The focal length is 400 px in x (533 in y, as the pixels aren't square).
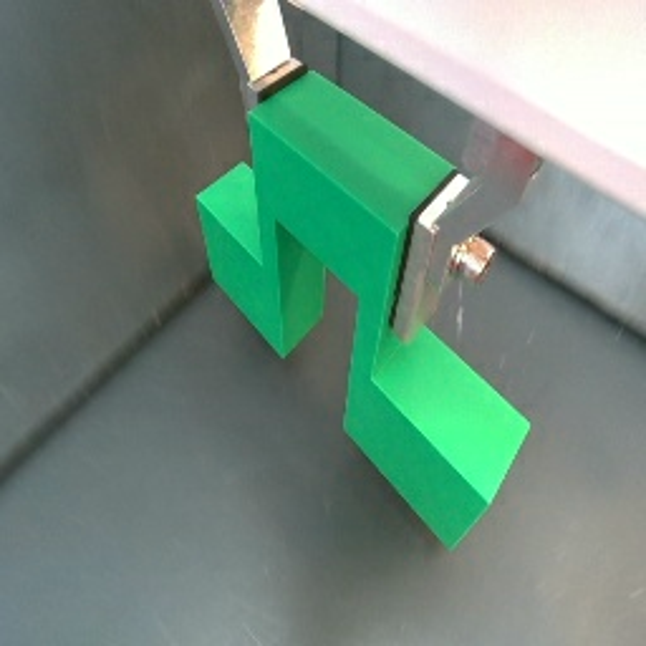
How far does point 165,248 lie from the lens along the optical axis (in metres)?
0.237

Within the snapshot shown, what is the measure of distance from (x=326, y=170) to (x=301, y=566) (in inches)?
5.20

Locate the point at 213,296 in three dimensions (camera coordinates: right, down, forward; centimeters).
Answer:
(-6.5, -1.4, 25.4)

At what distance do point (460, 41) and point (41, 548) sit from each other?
0.222 meters

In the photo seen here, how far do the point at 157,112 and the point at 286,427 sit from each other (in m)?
0.159

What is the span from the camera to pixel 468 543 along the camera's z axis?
7.36 inches

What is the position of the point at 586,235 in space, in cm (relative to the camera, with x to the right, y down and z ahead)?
(17.0, -4.2, 24.5)

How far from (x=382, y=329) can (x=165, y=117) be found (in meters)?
0.176

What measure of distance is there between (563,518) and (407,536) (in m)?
0.079

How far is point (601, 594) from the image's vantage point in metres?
0.178

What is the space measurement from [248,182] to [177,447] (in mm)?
113

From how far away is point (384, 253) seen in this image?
0.402 feet

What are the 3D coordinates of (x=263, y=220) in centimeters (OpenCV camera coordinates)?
(-2.2, -3.4, 17.0)

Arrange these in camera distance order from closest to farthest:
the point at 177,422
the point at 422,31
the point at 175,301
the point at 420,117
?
the point at 422,31 → the point at 177,422 → the point at 175,301 → the point at 420,117

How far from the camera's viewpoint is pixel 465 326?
24.7 cm

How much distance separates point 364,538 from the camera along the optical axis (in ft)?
0.614

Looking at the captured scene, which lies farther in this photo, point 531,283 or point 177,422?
point 531,283

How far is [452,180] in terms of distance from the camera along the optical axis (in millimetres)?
125

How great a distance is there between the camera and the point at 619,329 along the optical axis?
0.248 metres

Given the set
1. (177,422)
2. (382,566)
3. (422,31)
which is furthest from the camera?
(177,422)

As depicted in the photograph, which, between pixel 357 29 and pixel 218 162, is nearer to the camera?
pixel 357 29

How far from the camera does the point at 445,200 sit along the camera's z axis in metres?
0.120
